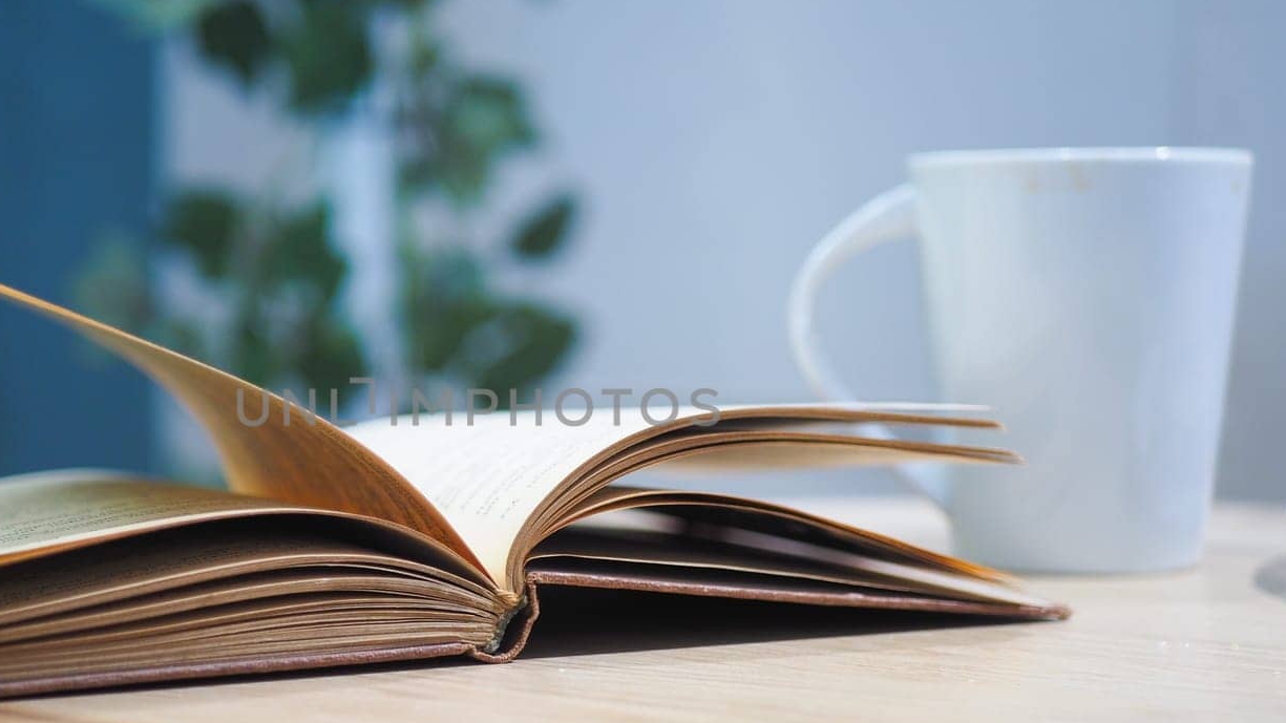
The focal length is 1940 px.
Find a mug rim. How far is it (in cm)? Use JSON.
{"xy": [1084, 153], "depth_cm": 46.4}
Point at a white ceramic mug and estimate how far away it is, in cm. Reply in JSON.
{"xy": [1068, 338], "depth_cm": 47.5}
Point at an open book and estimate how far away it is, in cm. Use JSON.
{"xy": [320, 543], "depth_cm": 39.2}
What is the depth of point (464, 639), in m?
0.39
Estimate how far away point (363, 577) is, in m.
0.38
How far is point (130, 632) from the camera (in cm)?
37.0
